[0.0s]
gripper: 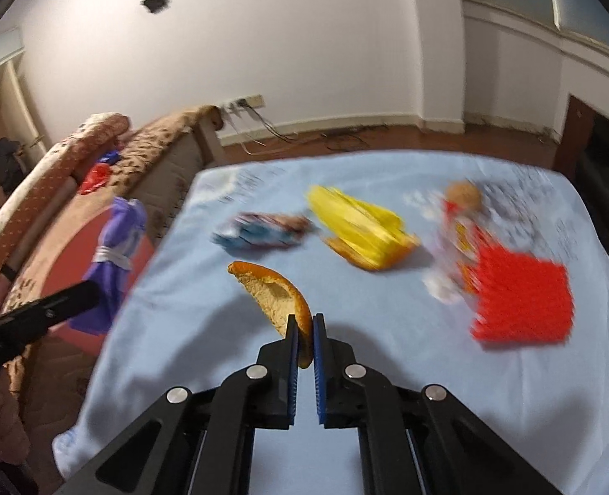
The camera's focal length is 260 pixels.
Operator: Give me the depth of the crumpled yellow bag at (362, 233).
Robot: The crumpled yellow bag at (362, 233) sits about 18.8 cm away.
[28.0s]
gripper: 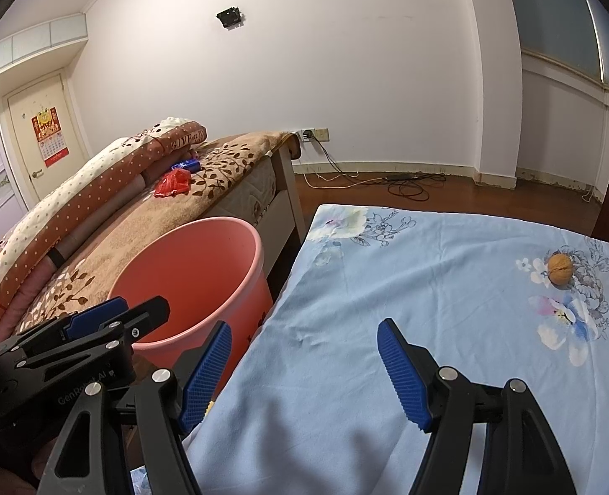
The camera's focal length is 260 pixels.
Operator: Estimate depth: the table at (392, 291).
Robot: 24.4 cm, roughly.
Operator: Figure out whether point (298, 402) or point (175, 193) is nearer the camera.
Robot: Point (298, 402), it seems.
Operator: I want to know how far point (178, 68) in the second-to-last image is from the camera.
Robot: It's roughly 125.9 cm from the lens.
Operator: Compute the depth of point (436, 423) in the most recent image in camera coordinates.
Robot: Point (436, 423) in the most recent image sits about 5.5 cm away.
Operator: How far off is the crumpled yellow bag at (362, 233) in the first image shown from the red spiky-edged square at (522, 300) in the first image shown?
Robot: It comes to 12.7 cm.
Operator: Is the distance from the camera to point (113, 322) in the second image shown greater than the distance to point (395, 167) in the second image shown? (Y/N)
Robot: N
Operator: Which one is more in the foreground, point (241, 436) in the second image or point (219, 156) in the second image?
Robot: Point (241, 436) in the second image is closer.
